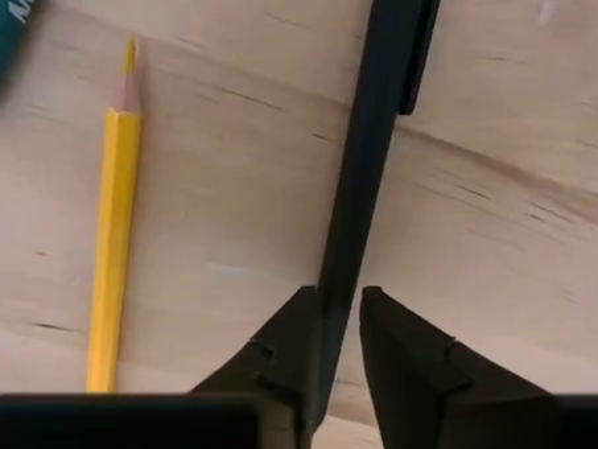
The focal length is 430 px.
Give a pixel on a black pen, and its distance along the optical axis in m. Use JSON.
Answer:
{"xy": [366, 135], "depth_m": 0.097}

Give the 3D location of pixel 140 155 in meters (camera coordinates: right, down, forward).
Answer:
(-0.039, -0.017, 0.105)

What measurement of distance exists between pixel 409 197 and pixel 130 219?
0.233 ft

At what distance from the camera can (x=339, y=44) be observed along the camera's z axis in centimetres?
9.5

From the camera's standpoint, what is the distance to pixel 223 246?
0.114 m

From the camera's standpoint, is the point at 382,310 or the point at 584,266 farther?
the point at 584,266

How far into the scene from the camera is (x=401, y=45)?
90 mm

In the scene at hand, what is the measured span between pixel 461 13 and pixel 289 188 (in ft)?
0.178

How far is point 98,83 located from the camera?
0.099 meters

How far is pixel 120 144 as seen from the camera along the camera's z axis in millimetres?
99

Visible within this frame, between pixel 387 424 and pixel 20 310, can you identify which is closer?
pixel 387 424

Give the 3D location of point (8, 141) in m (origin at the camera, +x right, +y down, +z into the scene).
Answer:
(-0.071, -0.020, 0.105)

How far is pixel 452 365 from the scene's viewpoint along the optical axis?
0.066m

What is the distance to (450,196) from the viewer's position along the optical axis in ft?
0.351

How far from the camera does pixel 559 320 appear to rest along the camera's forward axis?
0.393 ft

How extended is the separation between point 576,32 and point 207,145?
0.086 metres

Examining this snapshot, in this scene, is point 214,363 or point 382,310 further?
point 214,363
